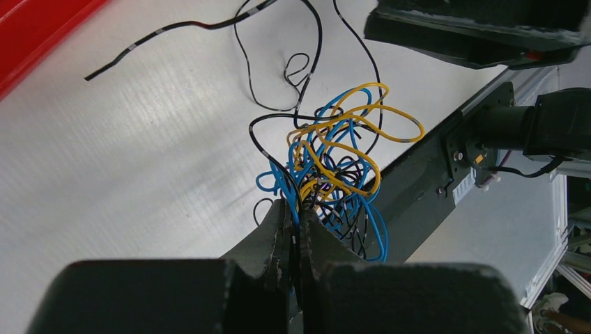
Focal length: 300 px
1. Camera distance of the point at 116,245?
About 21.0 cm from the camera.
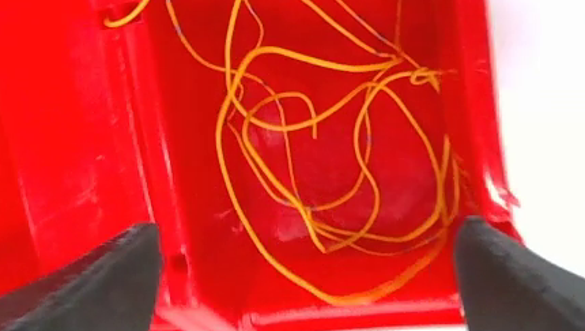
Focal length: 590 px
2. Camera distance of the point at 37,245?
About 30.6 cm from the camera.
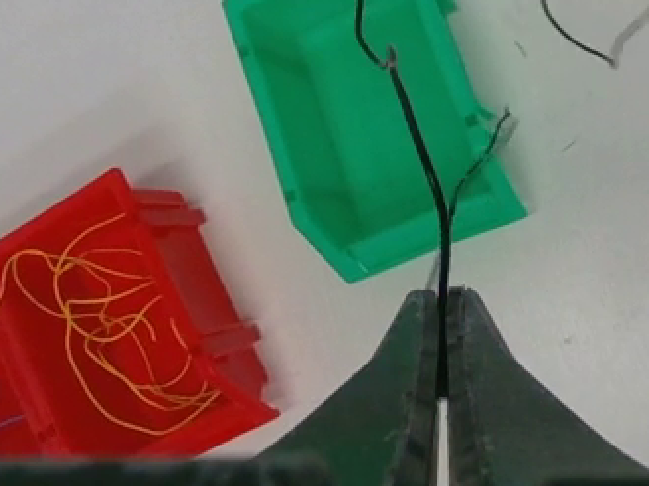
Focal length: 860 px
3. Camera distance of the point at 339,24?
About 55.7 cm from the camera.
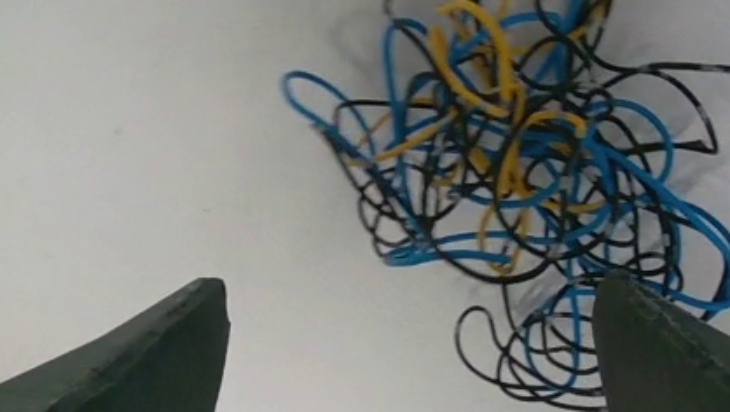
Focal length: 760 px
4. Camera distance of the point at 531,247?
About 21.0 cm from the camera.
